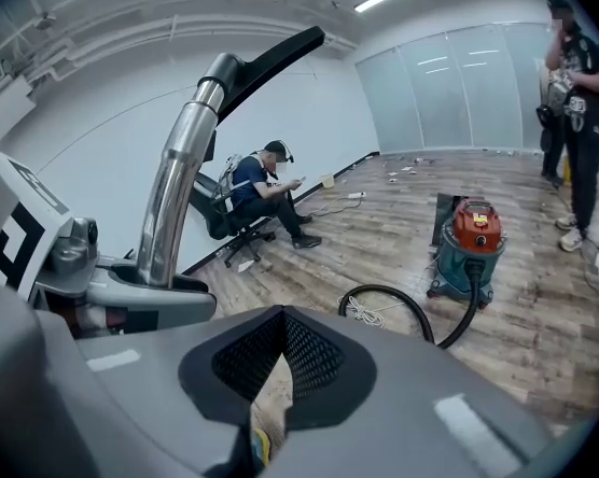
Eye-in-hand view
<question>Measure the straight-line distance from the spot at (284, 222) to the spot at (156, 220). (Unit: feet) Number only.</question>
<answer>4.3</answer>
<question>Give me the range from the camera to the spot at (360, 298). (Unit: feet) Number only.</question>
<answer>3.0</answer>
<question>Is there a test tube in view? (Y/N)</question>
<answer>N</answer>
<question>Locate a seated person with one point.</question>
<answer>(267, 199)</answer>
